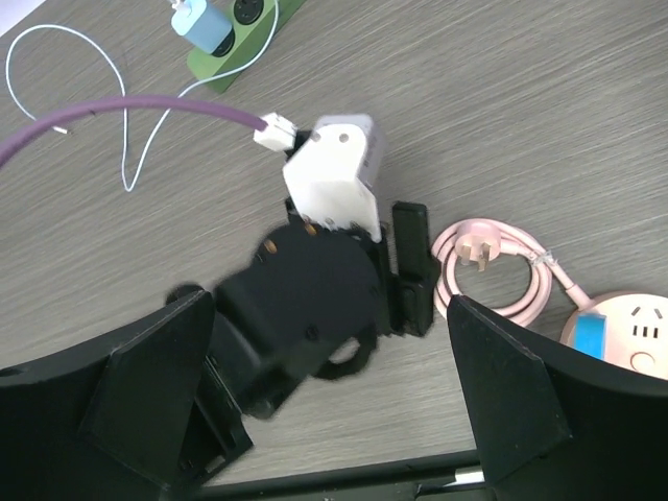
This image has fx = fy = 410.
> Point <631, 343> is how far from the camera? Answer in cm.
29.8 cm.
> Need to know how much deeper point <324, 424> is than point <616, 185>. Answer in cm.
9.1 cm.
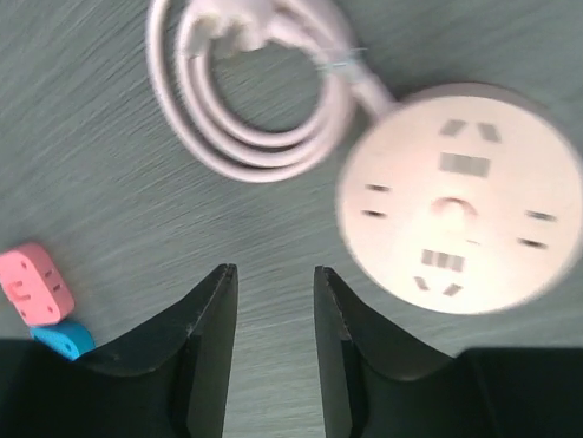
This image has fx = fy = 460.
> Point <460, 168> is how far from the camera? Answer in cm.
18.9 cm.
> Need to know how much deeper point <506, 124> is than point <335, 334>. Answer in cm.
8.9 cm.
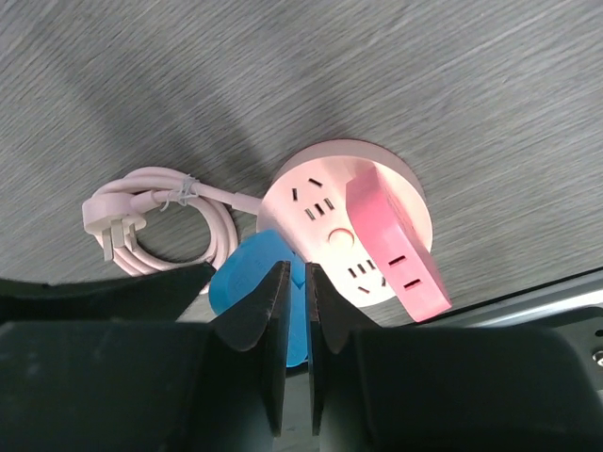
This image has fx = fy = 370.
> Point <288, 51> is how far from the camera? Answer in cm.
19.5 cm.
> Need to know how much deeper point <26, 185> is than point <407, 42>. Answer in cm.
7.9 cm.
